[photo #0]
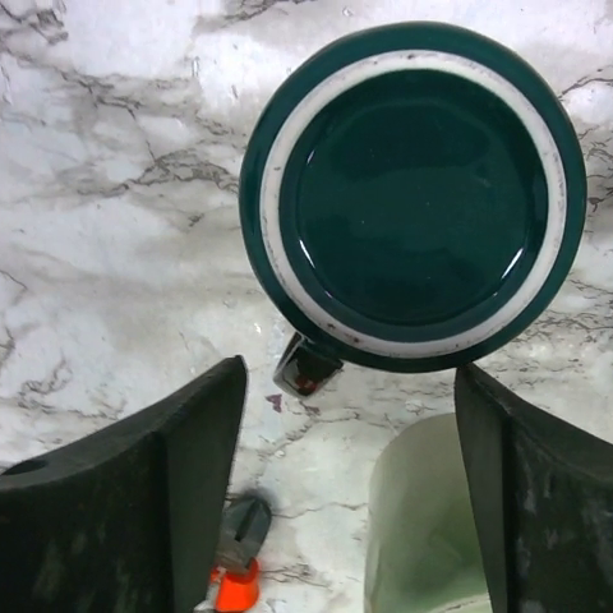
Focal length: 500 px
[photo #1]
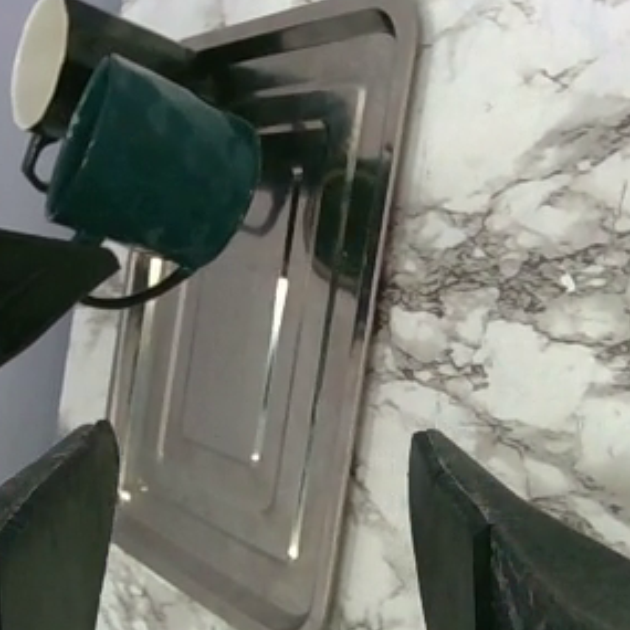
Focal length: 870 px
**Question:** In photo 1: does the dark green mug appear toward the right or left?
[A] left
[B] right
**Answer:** [A]

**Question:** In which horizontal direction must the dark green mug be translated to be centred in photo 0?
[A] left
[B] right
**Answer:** [A]

